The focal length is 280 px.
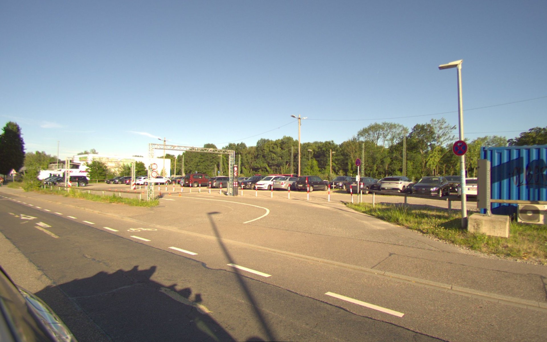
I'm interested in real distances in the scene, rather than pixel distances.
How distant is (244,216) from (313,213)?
9.97 feet

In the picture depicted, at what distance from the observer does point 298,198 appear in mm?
20928

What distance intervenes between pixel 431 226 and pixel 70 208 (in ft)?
60.1

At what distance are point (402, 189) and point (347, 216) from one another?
40.0 feet

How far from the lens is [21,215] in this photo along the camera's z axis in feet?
39.7

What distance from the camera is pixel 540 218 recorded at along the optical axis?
793 cm

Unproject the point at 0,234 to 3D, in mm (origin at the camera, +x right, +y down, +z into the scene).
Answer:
(-7324, 1711, 7747)

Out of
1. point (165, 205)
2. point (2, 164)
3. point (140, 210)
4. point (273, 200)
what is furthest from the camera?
point (2, 164)

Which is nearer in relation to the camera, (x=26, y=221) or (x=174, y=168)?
(x=26, y=221)

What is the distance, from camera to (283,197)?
21.1 meters

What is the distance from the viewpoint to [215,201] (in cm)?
1873

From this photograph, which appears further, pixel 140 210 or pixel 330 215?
pixel 140 210

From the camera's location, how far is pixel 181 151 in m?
19.0

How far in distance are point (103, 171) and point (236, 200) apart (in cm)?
5687

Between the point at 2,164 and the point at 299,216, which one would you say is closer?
the point at 299,216

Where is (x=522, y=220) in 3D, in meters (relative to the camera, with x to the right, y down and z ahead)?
(7.24, 1.40, 8.11)

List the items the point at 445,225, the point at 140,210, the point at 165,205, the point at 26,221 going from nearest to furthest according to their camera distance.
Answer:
the point at 445,225
the point at 26,221
the point at 140,210
the point at 165,205

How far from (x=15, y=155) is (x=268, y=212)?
84405 mm

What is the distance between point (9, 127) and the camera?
70366mm

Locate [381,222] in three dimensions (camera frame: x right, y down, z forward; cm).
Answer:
(410, 186, 1041)

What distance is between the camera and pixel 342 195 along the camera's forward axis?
79.6ft

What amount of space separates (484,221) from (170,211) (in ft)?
41.2

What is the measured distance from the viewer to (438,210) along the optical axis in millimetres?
12305
